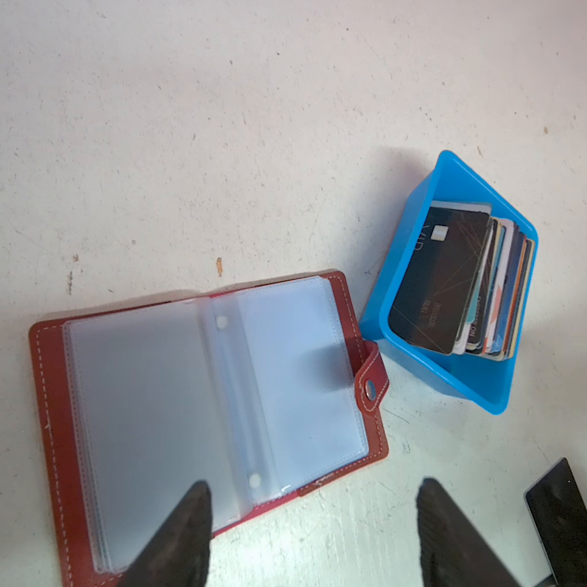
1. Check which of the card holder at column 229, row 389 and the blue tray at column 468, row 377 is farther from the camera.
The blue tray is further away.
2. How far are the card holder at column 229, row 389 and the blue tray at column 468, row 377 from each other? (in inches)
Estimated: 5.3 inches.
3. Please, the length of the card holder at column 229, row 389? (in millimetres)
About 143 millimetres.
